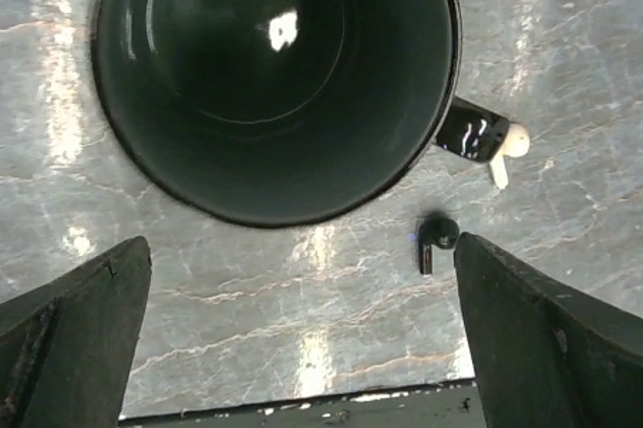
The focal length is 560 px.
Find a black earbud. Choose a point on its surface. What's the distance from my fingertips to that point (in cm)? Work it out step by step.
Where the fingertips would meet: pixel (302, 249), depth ≈ 14.9 cm
Black earbud: pixel (437, 231), depth ≈ 26.1 cm
Ahead = object depth − fingertip depth = 26.1 − 14.9 = 11.2 cm
Right of the fingertips ≈ 6.2 cm
Down from the fingertips ≈ 0.5 cm
Straight-line distance = √(ahead² + right² + down²) = √(11.2² + 6.2² + 0.5²) = 12.8 cm
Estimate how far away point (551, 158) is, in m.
0.266
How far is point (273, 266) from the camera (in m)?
0.253
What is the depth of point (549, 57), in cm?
24.7
